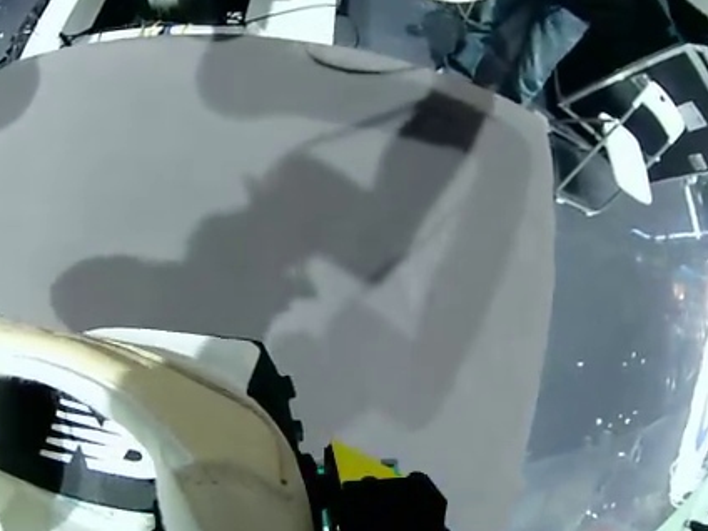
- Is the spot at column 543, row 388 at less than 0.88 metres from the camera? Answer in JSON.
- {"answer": false}
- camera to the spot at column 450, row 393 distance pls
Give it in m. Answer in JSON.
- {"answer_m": 0.49}
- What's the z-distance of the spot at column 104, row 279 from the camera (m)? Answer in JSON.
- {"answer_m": 0.37}
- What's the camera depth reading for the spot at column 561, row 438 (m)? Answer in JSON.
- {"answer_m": 1.55}
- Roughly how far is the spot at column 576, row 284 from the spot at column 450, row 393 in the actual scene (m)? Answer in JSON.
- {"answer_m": 1.53}
